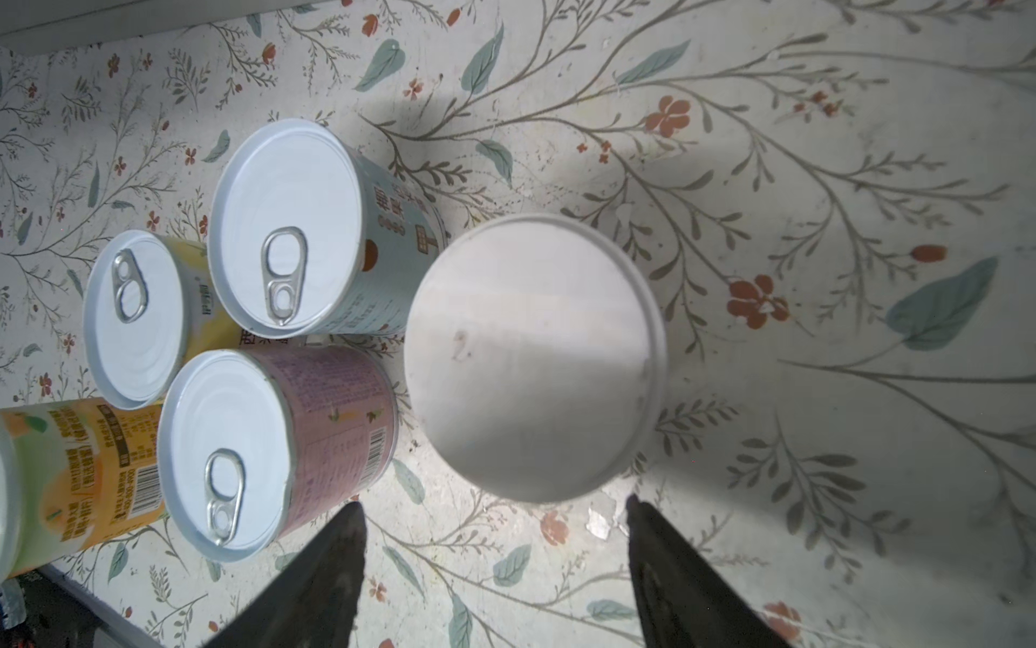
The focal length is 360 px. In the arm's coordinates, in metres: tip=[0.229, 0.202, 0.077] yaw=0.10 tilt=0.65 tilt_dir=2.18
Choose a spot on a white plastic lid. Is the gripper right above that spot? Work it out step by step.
White plastic lid: pixel (534, 327)
Where the gripper would land: (550, 455)
Gap right in the image ~ 0.014 m, ignoring height (the point only appears left of the landing spot because of the viewpoint)
Gap up in the image ~ 0.047 m
Image right, in the arm's axes = (cos(yaw), sin(yaw)) = (cos(0.10), sin(0.10)) = (0.995, 0.100)
Image up, in the arm's axes = (-sin(yaw), cos(yaw)) = (-0.100, 0.995)
Move = gap right * image right + gap up * image up = 0.014 * (0.995, 0.100) + 0.047 * (-0.100, 0.995) = (0.009, 0.048) m
Target = tip + move = (0.229, 0.202) + (0.009, 0.048) = (0.238, 0.250) m
Distance to move = sqrt(0.009**2 + 0.048**2) = 0.049 m
Lined up (within 0.02 m)? 0.049 >= 0.02, so no
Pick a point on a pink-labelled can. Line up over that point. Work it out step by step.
Pink-labelled can: pixel (278, 426)
Where the gripper would land: (550, 455)
Gap right in the image ~ -0.085 m
Gap up in the image ~ 0.018 m
Image right, in the arm's axes = (cos(yaw), sin(yaw)) = (cos(0.10), sin(0.10)) = (0.995, 0.100)
Image up, in the arm's axes = (-sin(yaw), cos(yaw)) = (-0.100, 0.995)
Move = gap right * image right + gap up * image up = -0.085 * (0.995, 0.100) + 0.018 * (-0.100, 0.995) = (-0.086, 0.009) m
Target = tip + move = (0.229, 0.202) + (-0.086, 0.009) = (0.143, 0.211) m
Distance to move = sqrt((-0.086)**2 + 0.009**2) = 0.086 m
Lined up to begin with (within 0.02 m)? 0.086 >= 0.02, so no
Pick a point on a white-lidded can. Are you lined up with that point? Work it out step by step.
White-lidded can: pixel (156, 318)
Where the gripper would land: (550, 455)
Gap right in the image ~ -0.160 m
Gap up in the image ~ 0.056 m
Image right, in the arm's axes = (cos(yaw), sin(yaw)) = (cos(0.10), sin(0.10)) = (0.995, 0.100)
Image up, in the arm's axes = (-sin(yaw), cos(yaw)) = (-0.100, 0.995)
Move = gap right * image right + gap up * image up = -0.160 * (0.995, 0.100) + 0.056 * (-0.100, 0.995) = (-0.165, 0.040) m
Target = tip + move = (0.229, 0.202) + (-0.165, 0.040) = (0.064, 0.242) m
Distance to move = sqrt((-0.165)**2 + 0.040**2) = 0.170 m
Lined up (within 0.02 m)? 0.170 >= 0.02, so no
